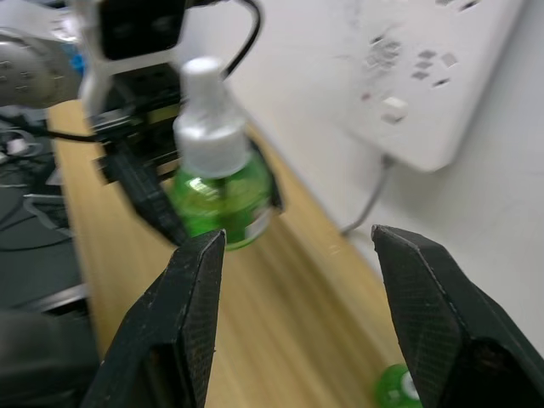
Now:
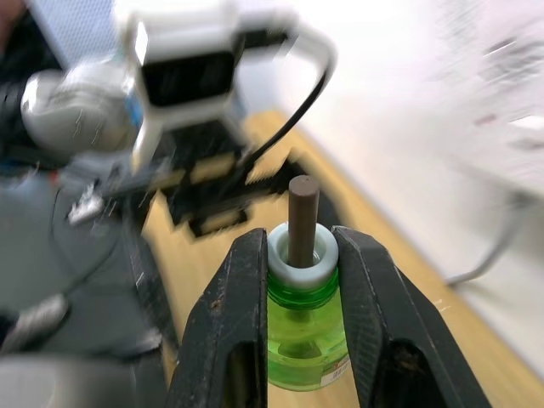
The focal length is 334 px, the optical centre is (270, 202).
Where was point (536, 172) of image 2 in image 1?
[395, 139]
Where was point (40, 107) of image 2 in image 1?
out of view
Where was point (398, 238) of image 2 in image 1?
[303, 193]
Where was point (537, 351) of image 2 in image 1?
hidden
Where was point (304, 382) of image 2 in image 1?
moved
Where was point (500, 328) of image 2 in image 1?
[372, 263]
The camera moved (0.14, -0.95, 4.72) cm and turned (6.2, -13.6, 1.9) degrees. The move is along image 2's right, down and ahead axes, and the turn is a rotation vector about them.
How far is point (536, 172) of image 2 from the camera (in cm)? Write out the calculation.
Match in image 1: (395, 139)
Lens distortion: too large to triangulate
Estimated depth ~ 20.0 cm
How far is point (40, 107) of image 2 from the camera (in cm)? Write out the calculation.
Match in image 1: out of view, so can't triangulate
Estimated depth ~ 22.2 cm
